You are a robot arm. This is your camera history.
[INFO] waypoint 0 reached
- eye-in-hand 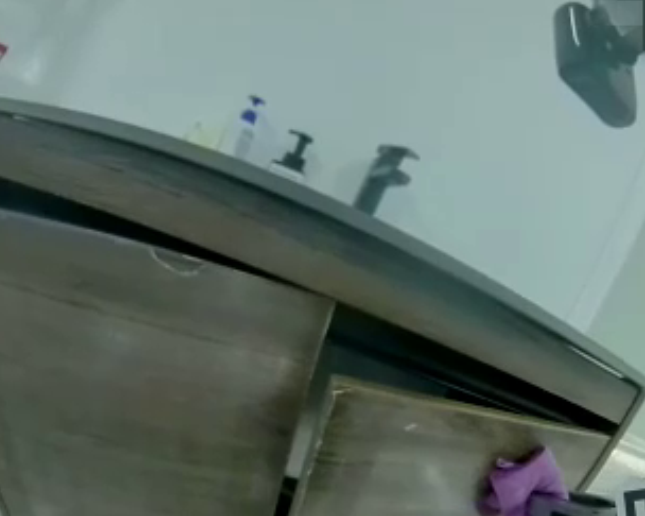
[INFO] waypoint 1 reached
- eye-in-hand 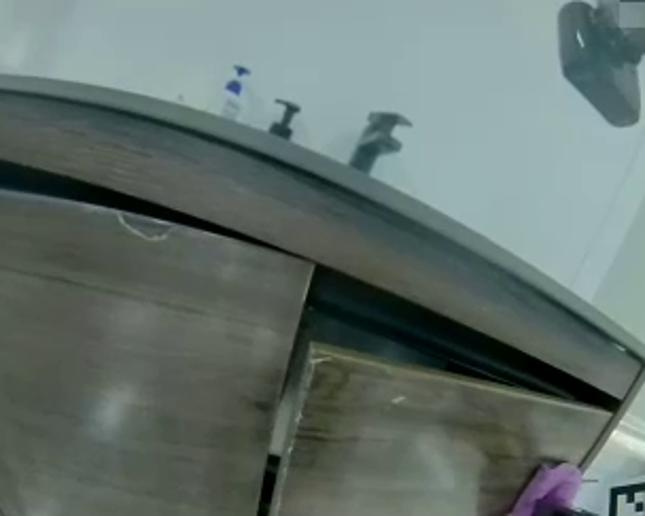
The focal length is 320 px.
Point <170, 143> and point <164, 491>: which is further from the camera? point <164, 491>
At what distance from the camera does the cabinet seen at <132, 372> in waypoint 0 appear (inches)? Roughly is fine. 10 in
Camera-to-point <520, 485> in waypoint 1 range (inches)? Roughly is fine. 10 in
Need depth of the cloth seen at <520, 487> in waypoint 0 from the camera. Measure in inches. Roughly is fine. 9 in
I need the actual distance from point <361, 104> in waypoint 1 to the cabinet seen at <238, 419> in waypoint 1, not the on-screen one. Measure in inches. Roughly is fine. 25 in
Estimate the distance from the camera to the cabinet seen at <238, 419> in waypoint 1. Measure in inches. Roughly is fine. 10 in
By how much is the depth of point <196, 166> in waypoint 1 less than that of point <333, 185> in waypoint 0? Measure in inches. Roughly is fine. 19 in
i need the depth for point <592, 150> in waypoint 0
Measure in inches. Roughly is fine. 27 in
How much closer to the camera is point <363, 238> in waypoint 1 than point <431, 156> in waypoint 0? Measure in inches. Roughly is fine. 18 in
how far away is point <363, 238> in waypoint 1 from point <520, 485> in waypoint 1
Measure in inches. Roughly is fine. 13 in
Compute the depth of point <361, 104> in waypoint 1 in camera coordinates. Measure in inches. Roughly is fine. 26 in
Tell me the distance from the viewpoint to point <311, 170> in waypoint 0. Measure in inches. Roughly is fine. 28 in
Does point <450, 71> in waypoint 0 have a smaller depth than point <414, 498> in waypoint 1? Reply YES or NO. NO
